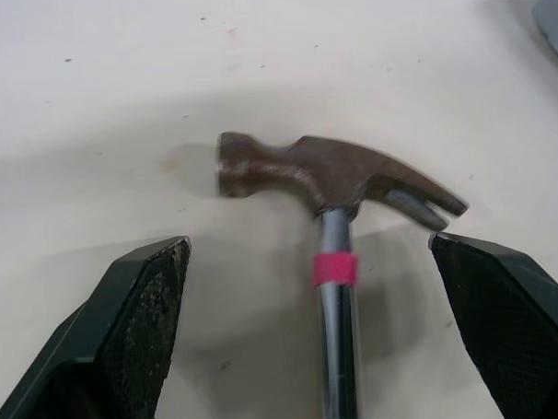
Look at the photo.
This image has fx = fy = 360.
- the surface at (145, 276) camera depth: 2.8 inches
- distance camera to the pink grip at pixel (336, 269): 3.6 inches
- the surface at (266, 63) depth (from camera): 5.9 inches
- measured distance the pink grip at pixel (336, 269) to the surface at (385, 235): 1.3 inches
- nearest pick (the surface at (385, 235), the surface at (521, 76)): the surface at (385, 235)
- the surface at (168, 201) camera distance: 4.5 inches
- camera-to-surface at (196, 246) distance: 4.3 inches
